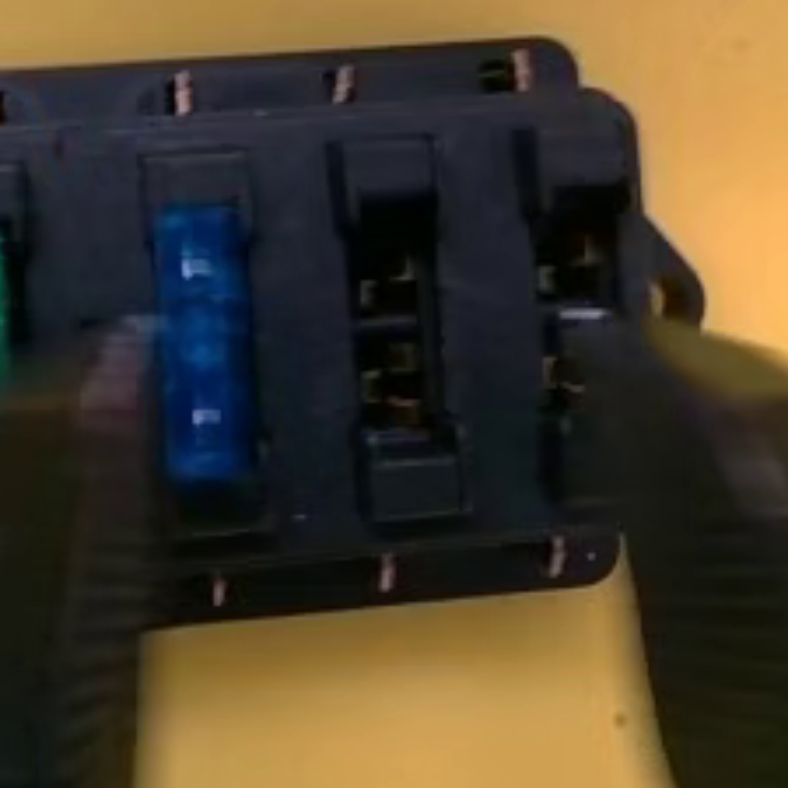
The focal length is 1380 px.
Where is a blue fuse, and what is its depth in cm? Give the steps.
Position in the image: (204, 355)
Edges: (198, 209), (212, 481)
Span in pixels = sqrt((212 - 198)**2 + (481 - 209)**2) = 272 px
Physical span ~ 2.2 cm
Depth = focal length * physical span / span in pixels = 1380 * 2.2 / 272 = 11.2 cm
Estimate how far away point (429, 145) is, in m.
0.11
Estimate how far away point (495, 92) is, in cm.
12.9
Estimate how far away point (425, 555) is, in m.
0.12
